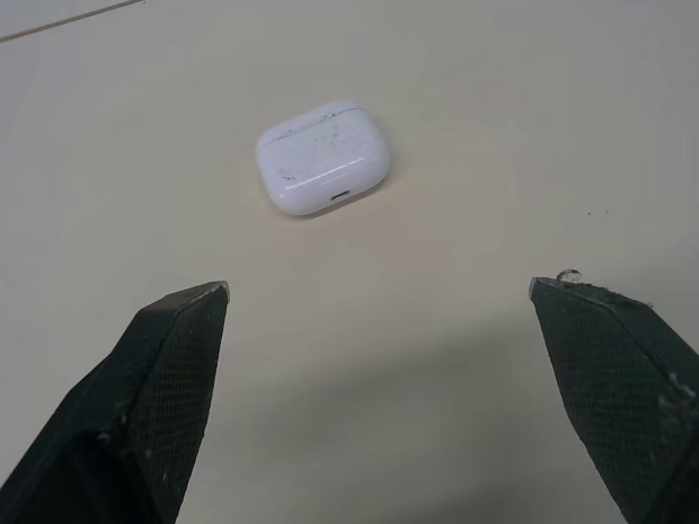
estimated depth of point (318,168)	16.8 centimetres
point (589,452)-point (289,123) closer to camera	Point (589,452)
camera proximity point (85,379) vs point (283,147)	Point (85,379)
distance camera to point (151,376)	6.3 centimetres
point (140,330) distance to camera	7.0 centimetres
